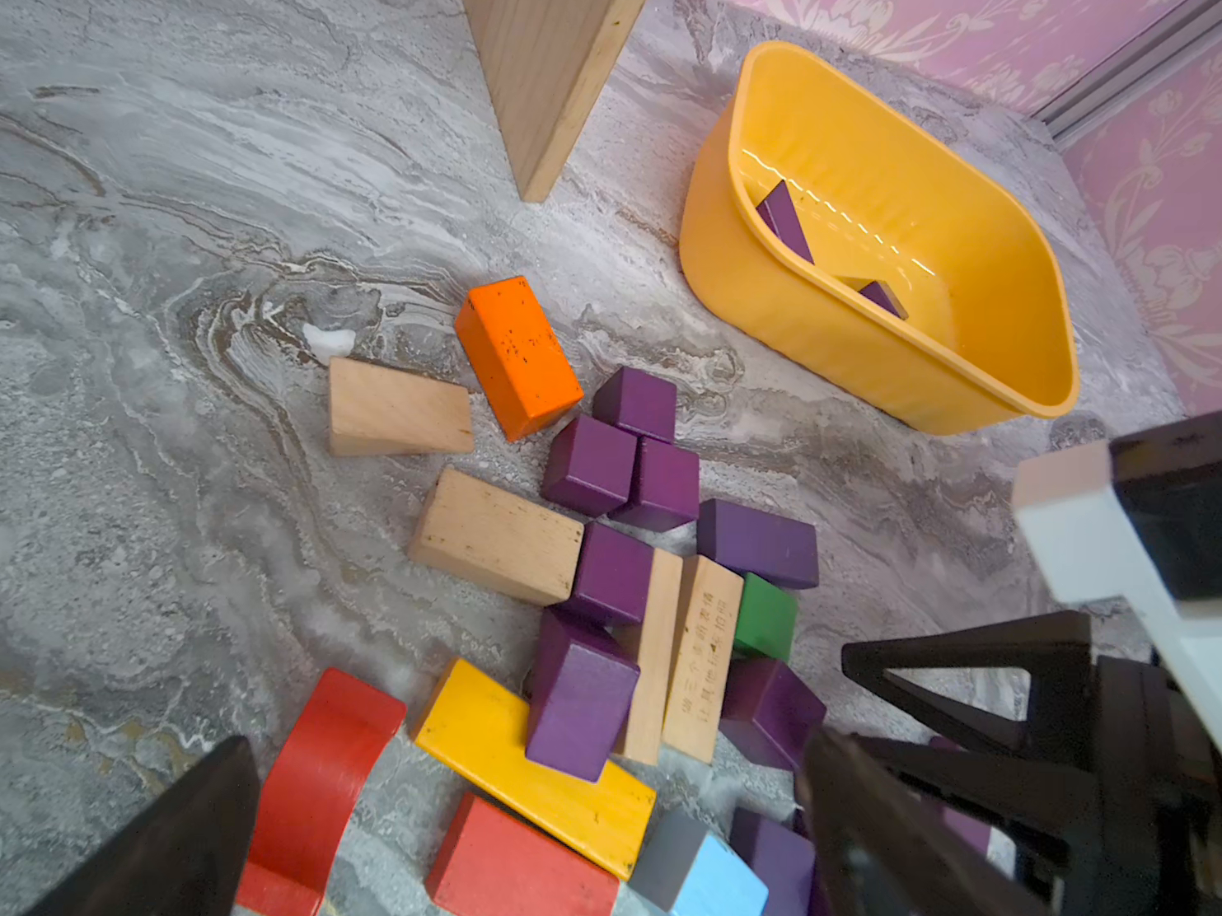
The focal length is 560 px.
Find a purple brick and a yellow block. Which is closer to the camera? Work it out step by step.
Purple brick: pixel (749, 541), depth ≈ 26.4 cm
Yellow block: pixel (469, 730), depth ≈ 19.3 cm
Depths: 19.3 < 26.4
Answer: yellow block
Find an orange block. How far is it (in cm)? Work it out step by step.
Position in the image: (502, 324)
Edge pixels: (481, 287), (549, 423)
Apparent size = sqrt((549 - 481)^2 + (423 - 287)^2) = 152 px
Actual size ≈ 6.2 cm
Distance = focal length * actual size / apparent size = 560 * 6.2 / 152 = 22.8 cm
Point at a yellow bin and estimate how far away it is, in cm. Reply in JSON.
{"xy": [909, 218], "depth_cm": 38.6}
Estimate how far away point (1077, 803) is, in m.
0.143
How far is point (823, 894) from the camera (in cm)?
21.4
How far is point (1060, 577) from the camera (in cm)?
13.9
